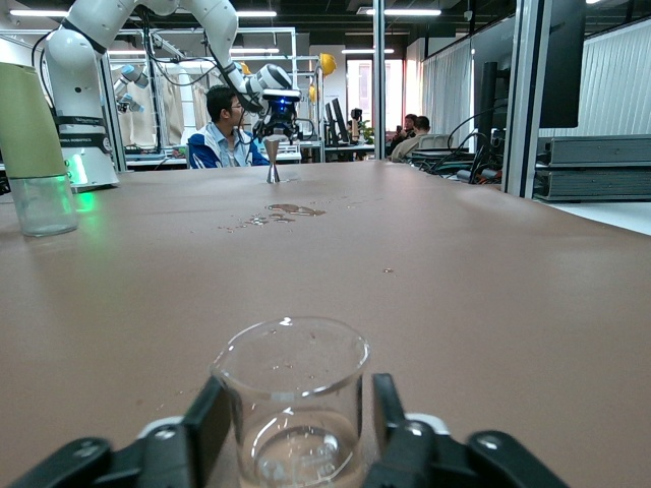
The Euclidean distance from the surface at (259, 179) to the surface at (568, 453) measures 1.13 m.
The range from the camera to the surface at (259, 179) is 1.20 m.
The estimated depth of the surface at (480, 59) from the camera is 1.28 m.
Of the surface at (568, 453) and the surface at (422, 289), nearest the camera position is the surface at (568, 453).
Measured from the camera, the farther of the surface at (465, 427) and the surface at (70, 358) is the surface at (70, 358).
